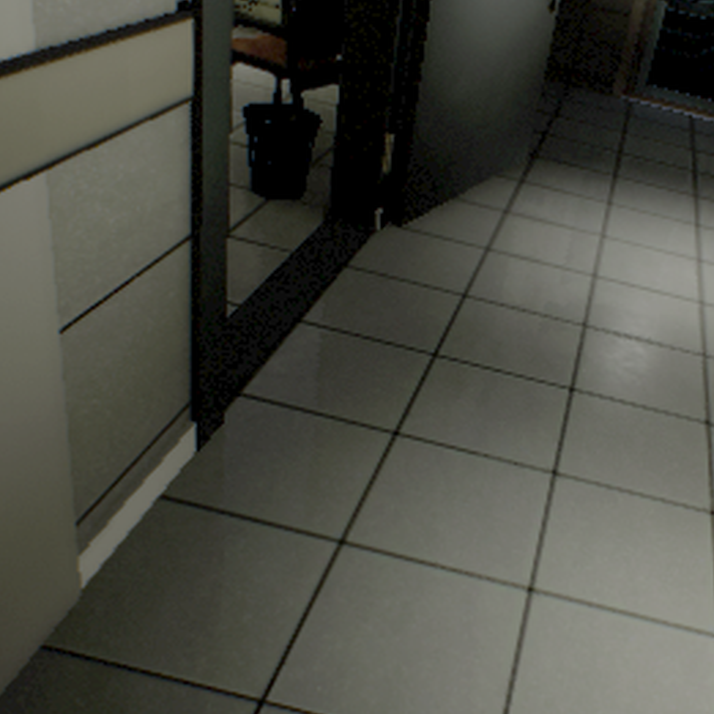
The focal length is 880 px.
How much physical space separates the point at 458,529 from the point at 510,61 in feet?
9.09

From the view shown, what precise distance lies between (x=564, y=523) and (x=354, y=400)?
0.80 metres

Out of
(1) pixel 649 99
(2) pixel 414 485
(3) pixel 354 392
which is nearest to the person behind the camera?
(2) pixel 414 485

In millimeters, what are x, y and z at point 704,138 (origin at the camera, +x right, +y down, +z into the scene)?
(2571, -1619, 6063)

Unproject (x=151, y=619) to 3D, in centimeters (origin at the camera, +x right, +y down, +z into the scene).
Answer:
(-42, 58, 208)

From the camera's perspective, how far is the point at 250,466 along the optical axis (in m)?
2.54

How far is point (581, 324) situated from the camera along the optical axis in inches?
135

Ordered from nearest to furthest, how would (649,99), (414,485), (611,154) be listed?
1. (414,485)
2. (611,154)
3. (649,99)

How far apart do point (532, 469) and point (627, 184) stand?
2.91m

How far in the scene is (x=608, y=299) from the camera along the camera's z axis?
3.65 meters

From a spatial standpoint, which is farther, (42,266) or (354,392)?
(354,392)

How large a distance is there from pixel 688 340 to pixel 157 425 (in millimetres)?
2133

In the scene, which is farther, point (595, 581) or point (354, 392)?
point (354, 392)

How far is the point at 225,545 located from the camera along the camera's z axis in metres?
2.28

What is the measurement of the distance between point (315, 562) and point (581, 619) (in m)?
0.68

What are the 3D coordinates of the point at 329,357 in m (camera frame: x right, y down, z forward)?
(-0.06, 0.00, 3.05)

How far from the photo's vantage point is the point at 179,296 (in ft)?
7.46

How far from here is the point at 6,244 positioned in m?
1.56

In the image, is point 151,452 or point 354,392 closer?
point 151,452

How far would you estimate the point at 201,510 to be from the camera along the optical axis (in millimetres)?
2381

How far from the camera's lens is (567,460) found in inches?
105

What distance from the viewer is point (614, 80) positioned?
6.67m

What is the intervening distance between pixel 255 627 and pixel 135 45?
1235mm
